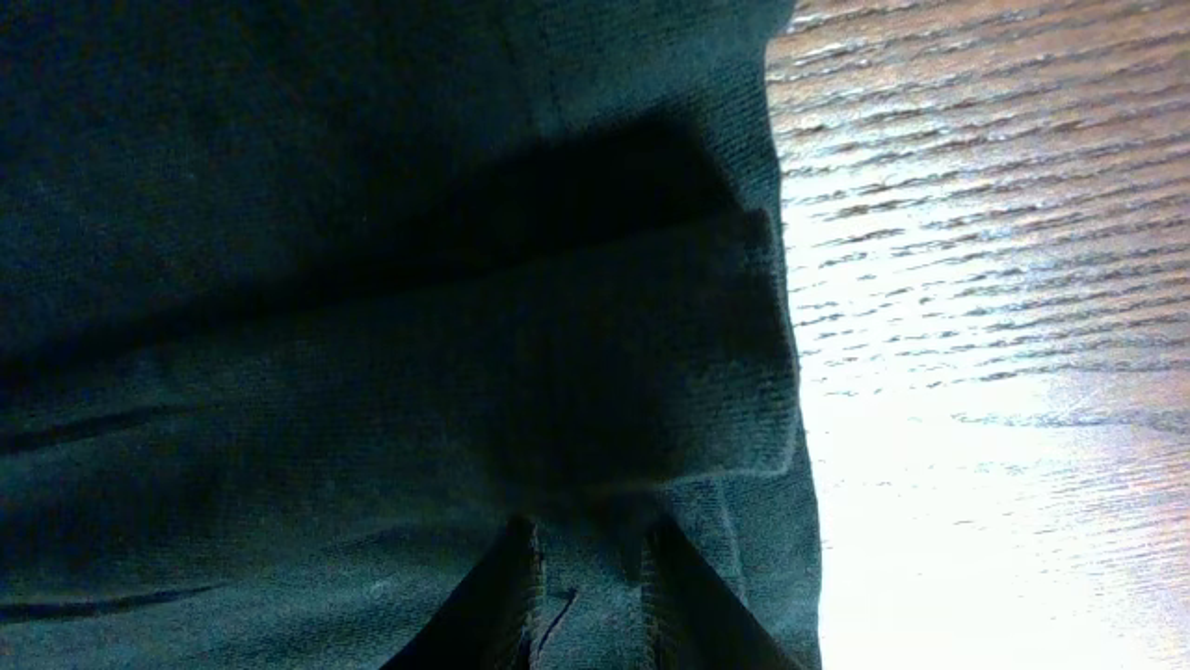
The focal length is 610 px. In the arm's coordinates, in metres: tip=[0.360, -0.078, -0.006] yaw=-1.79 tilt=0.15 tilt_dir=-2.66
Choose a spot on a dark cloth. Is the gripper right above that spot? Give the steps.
Dark cloth: pixel (395, 317)
Where the gripper would land: (587, 545)
Error right in the image ≈ -0.024 m
Error up in the image ≈ 0.043 m
Image right, in the arm's axes = (cos(yaw), sin(yaw)) = (cos(-1.79), sin(-1.79)) = (-0.217, -0.976)
Image up, in the arm's axes = (-sin(yaw), cos(yaw)) = (0.976, -0.217)
Move = error right × image right + error up × image up = -0.024 × (-0.217, -0.976) + 0.043 × (0.976, -0.217) = (0.047, 0.014) m
New position = tip + move = (0.360, -0.078) + (0.047, 0.014) = (0.407, -0.064) m
Length of the move = √(0.047² + 0.014²) = 0.049 m
Lined up (within 0.02 m)? 0.049 ≥ 0.02, so no
